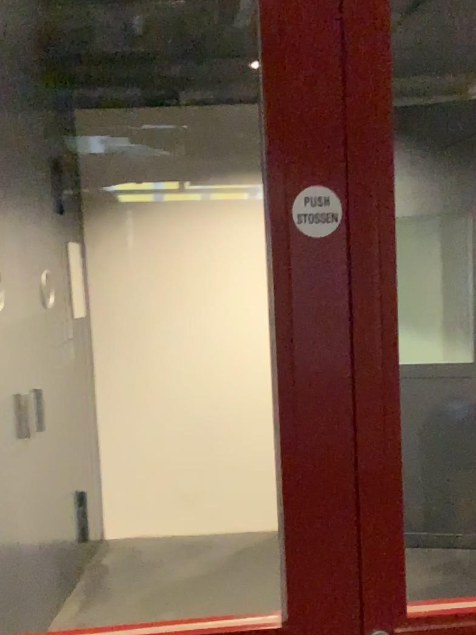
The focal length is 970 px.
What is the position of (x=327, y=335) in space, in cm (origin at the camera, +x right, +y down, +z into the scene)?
(11, 2, 114)

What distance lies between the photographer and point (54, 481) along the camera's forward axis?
4582mm

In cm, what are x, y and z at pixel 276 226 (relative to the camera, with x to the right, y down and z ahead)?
(5, -11, 115)

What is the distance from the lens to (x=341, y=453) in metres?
1.14

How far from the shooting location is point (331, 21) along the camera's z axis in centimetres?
113

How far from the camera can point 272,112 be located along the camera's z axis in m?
1.14

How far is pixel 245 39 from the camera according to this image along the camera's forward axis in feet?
11.8

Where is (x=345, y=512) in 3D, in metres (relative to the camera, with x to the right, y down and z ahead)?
(0.13, 0.23, 1.15)

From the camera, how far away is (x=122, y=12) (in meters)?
3.78

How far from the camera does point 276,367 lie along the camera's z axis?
45.1 inches

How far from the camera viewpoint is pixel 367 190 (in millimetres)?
1137

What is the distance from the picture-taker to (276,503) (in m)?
1.14
